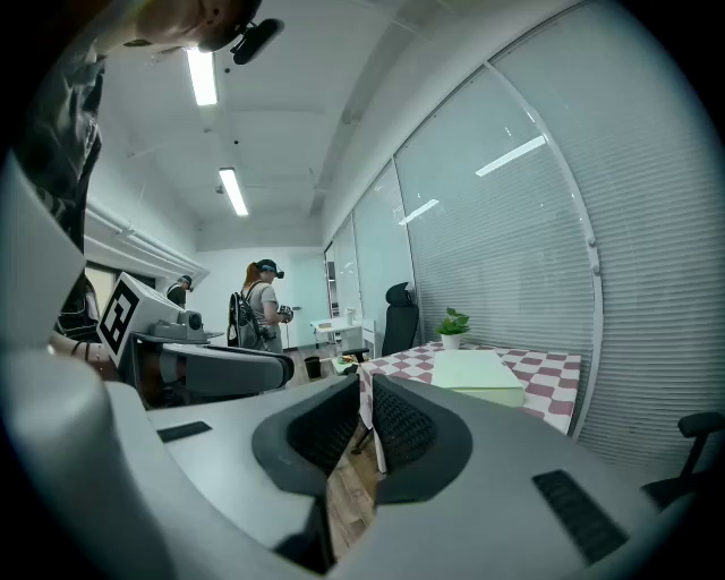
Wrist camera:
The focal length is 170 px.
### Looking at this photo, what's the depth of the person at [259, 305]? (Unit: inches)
43.0 in

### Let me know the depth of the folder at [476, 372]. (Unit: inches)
17.3 in

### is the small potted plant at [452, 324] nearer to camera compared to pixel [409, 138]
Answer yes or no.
yes

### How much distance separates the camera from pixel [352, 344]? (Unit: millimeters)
2067 mm

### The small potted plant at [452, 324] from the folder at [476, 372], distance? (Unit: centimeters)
38.7 cm

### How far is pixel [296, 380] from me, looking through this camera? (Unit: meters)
2.311 m

